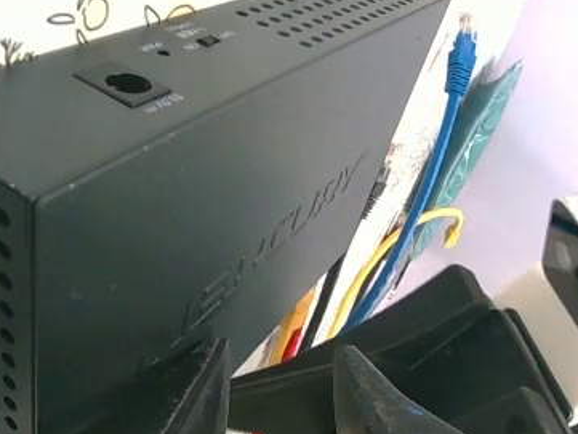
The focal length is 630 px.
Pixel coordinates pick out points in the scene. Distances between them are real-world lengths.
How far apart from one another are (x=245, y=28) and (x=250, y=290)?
0.207ft

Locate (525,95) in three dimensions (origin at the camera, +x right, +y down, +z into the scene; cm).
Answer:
(24.3, -12.4, 65.8)

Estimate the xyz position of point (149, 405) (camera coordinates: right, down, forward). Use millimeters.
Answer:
(-22, 30, 97)

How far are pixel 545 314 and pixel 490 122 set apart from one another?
462 millimetres

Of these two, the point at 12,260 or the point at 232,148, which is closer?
the point at 12,260

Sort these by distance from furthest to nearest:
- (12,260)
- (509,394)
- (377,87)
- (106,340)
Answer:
(509,394), (377,87), (106,340), (12,260)

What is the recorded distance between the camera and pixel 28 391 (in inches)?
3.50

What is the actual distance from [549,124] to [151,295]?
63.1 centimetres

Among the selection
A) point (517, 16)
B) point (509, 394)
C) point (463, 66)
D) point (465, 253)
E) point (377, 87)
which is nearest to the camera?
point (377, 87)

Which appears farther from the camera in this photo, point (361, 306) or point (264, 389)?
point (361, 306)

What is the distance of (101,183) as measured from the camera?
0.259 ft

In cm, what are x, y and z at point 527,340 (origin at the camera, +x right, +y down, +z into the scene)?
(8.6, 4.5, 22.4)

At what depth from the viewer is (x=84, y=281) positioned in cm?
8.5

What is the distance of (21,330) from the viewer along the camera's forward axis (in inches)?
3.21

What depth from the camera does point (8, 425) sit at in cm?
9.7

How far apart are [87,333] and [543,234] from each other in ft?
2.235

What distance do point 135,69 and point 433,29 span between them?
12.3 cm

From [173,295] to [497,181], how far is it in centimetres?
64.3

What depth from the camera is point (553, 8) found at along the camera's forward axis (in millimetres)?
619

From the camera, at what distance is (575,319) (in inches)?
8.47

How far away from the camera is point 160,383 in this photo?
0.356 ft

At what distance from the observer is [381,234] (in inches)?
19.32

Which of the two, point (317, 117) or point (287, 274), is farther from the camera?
point (287, 274)
